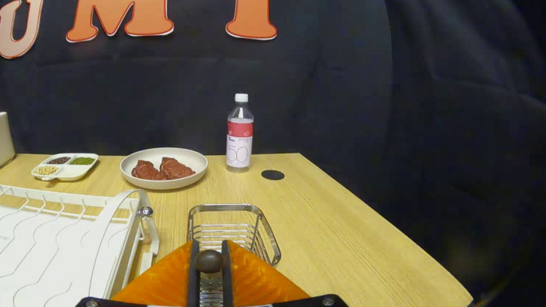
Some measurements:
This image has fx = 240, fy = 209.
Tell me how far into the scene the surface at (x=358, y=14) sits, measured from the camera. Use centimetres. Return JSON. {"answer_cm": 66.2}
I want to know how far the dish rack at (x=26, y=246) is from the camera. Use centimetres. Return JSON. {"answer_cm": 15.3}
Based on this photo, what's the distance between the dish rack at (x=26, y=246) and the surface at (x=168, y=176) in centimetres? Return JSON. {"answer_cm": 31.0}
Please give distance of the surface at (x=11, y=148) from the spoon at (x=209, y=260). Use centimetres. Return JSON. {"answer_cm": 71.5}
